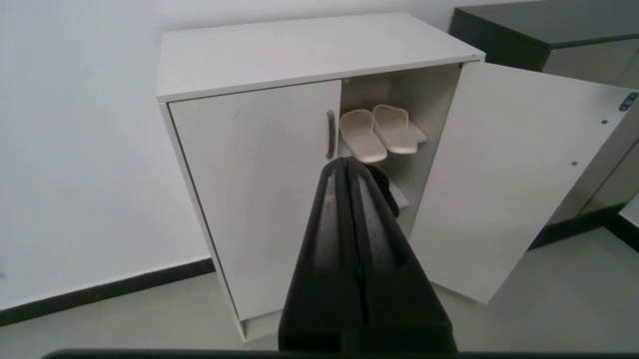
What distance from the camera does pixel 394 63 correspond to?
524 millimetres

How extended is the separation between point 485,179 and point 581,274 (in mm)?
907

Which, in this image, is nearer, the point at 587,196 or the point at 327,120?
the point at 327,120

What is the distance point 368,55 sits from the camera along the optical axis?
54.3cm

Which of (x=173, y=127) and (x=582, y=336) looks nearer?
(x=173, y=127)

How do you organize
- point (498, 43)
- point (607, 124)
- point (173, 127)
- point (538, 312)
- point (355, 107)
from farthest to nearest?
point (538, 312)
point (355, 107)
point (498, 43)
point (607, 124)
point (173, 127)

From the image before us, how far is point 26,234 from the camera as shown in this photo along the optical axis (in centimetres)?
87.0

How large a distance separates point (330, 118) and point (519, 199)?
0.49 m

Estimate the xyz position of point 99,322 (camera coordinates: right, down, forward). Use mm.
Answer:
(-713, 450, 1054)

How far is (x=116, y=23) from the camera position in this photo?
2.090 feet

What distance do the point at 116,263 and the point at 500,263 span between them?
1143mm

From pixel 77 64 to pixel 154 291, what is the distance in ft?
2.56

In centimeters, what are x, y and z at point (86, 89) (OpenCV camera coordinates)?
(-49.5, -20.3, 69.2)

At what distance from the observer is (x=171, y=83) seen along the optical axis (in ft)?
1.50

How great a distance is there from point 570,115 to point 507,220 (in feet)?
0.96

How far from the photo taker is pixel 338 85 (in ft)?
1.71

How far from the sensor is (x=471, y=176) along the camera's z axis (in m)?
0.74

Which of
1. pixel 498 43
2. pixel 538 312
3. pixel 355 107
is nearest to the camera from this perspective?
pixel 498 43

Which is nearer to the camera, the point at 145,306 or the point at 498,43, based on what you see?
the point at 498,43

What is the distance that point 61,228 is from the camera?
88.8cm

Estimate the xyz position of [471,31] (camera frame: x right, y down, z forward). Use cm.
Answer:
(37.8, -37.8, 80.2)

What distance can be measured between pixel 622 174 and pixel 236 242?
1.32m

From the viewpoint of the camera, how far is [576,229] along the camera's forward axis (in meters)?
1.41
